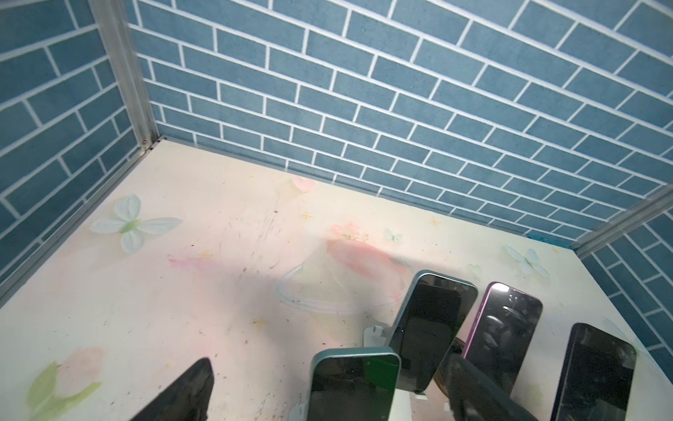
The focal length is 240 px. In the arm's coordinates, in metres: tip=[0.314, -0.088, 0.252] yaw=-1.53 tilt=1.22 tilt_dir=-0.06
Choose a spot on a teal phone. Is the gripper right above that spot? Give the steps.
Teal phone: pixel (353, 374)
Going straight down, the gripper lands at: (267, 420)
Gap right in the image ≈ 0.045 m
Gap up in the image ≈ 0.014 m
Image right, in the arm's axes = (cos(yaw), sin(yaw)) = (cos(-1.53), sin(-1.53)) = (0.041, -0.999)
Image up, in the arm's axes = (-sin(yaw), cos(yaw)) = (0.999, 0.041)
Move = gap right * image right + gap up * image up = 0.045 * (0.041, -0.999) + 0.014 * (0.999, 0.041) = (0.016, -0.044) m
Target = tip + move = (0.314, -0.088) + (0.016, -0.044) = (0.330, -0.132) m
Length of the move = sqrt(0.016^2 + (-0.044)^2) = 0.047 m
Lined up (within 0.02 m)? 0.047 >= 0.02, so no
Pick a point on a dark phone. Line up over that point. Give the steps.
Dark phone: pixel (510, 310)
Going straight down, the gripper lands at: (267, 420)
Gap right in the image ≈ 0.275 m
Gap up in the image ≈ 0.100 m
Image right, in the arm's axes = (cos(yaw), sin(yaw)) = (cos(-1.53), sin(-1.53)) = (0.041, -0.999)
Image up, in the arm's axes = (-sin(yaw), cos(yaw)) = (0.999, 0.041)
Move = gap right * image right + gap up * image up = 0.275 * (0.041, -0.999) + 0.100 * (0.999, 0.041) = (0.111, -0.271) m
Target = tip + move = (0.314, -0.088) + (0.111, -0.271) = (0.425, -0.359) m
Length of the move = sqrt(0.111^2 + (-0.271)^2) = 0.293 m
Lined up to begin with (within 0.02 m)? 0.293 >= 0.02, so no
